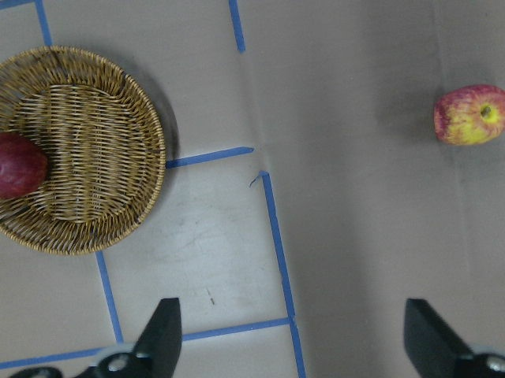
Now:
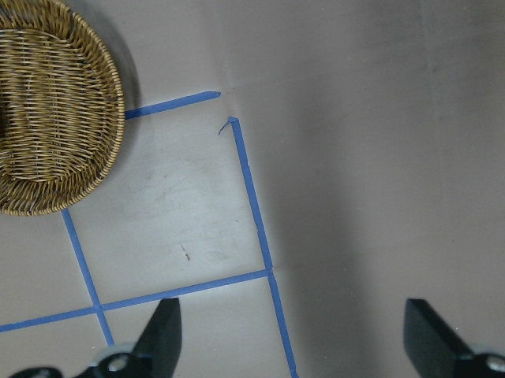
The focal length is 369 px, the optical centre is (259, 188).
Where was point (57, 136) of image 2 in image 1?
[99, 181]
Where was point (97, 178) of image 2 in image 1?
[134, 223]
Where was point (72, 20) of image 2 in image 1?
[124, 80]
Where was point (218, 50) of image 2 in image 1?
[253, 110]
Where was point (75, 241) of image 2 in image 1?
[106, 280]
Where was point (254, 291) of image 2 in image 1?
[275, 339]
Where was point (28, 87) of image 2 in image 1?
[76, 136]
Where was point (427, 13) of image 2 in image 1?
[449, 84]
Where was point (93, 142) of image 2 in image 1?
[131, 189]
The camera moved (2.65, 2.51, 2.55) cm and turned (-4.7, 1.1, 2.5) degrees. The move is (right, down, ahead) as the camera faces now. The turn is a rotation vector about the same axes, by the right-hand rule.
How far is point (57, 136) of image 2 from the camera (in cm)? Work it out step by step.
In image 1: (99, 181)
Lens distortion: small
Without the rotation = (99, 181) rotated by (4.7, -1.1, -2.5) degrees = (89, 158)
Disparity in x = 89 - 57 = 32 px
Pixels from centre = 89 - 259 = -170 px
Depth = (focal length * move right - pixels from centre * move ahead) / disparity = (369 * 2.65 - (-170) * 2.55) / 32 = (977.85 - (-433.5)) / 32 = 1411.35 / 32 = 44.1 cm
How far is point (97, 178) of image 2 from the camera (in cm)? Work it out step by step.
In image 1: (134, 223)
Lens distortion: small
Without the rotation = (134, 223) rotated by (4.7, -1.1, -2.5) degrees = (128, 198)
Disparity in x = 128 - 97 = 31 px
Pixels from centre = 128 - 259 = -131 px
Depth = (focal length * move right - pixels from centre * move ahead) / disparity = (369 * 2.65 - (-131) * 2.55) / 31 = (977.85 - (-334.05)) / 31 = 1311.9 / 31 = 42.3 cm
